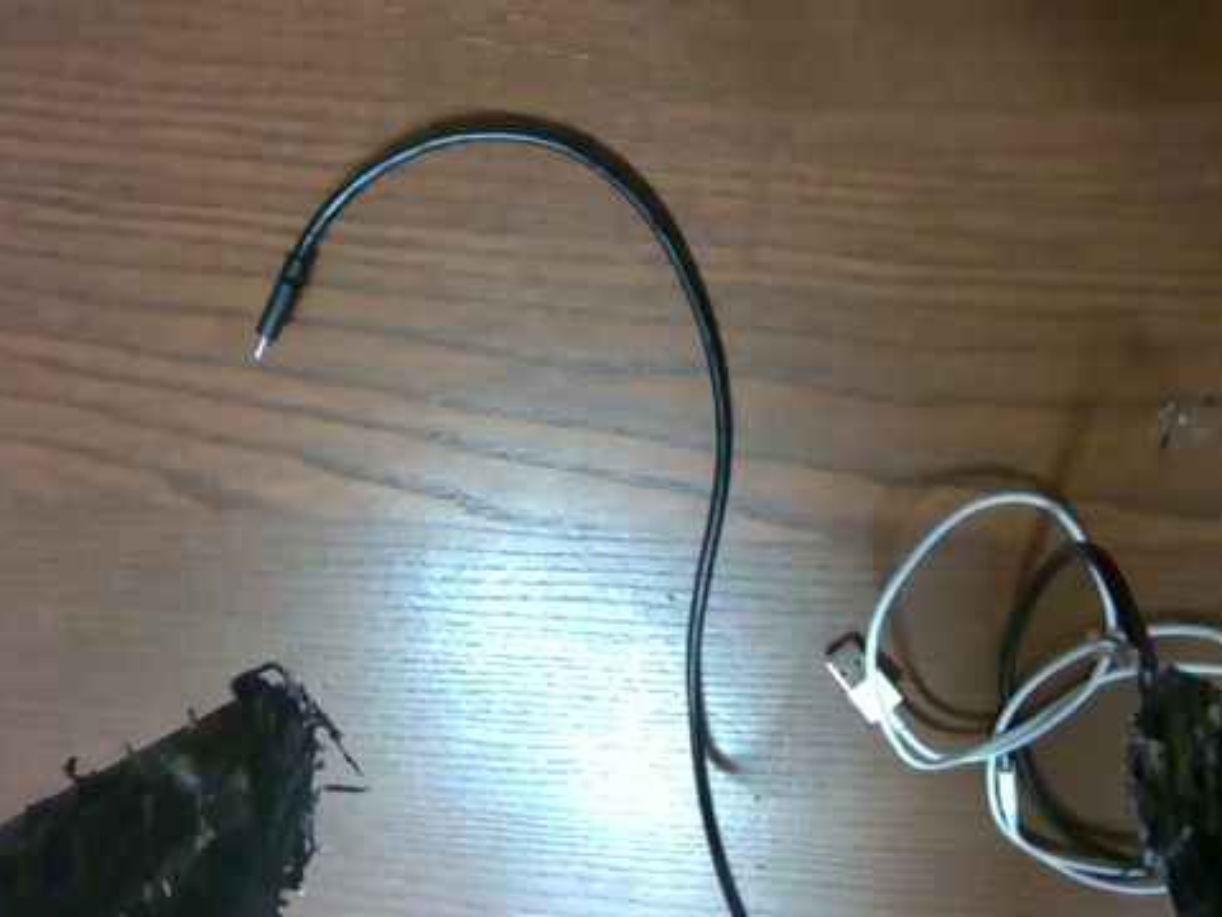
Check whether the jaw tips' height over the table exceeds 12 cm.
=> yep
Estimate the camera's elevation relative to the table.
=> roughly 24.5 cm
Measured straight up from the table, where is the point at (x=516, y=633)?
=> roughly 0.0 cm
